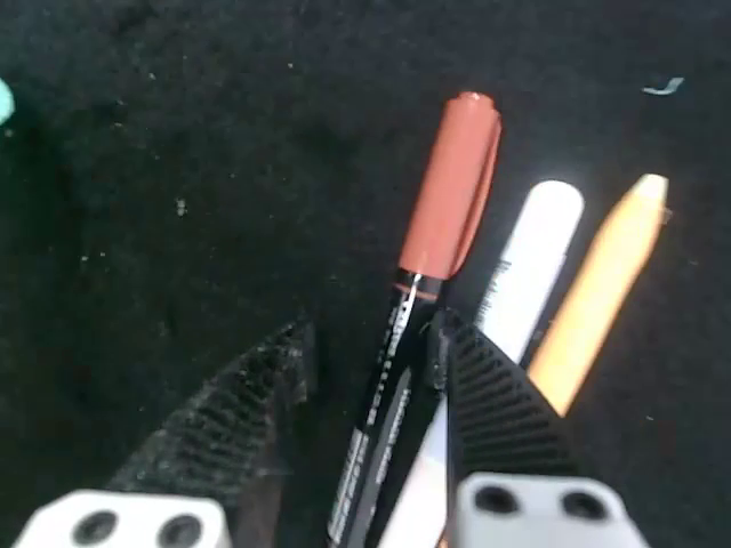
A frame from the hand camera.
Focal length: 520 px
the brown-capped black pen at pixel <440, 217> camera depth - 11.5 cm
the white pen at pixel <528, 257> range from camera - 12.2 cm
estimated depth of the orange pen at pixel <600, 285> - 12.5 cm
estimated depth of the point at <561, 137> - 12.5 cm
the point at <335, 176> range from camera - 12.1 cm
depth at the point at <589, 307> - 12.5 cm
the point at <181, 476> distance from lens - 8.4 cm
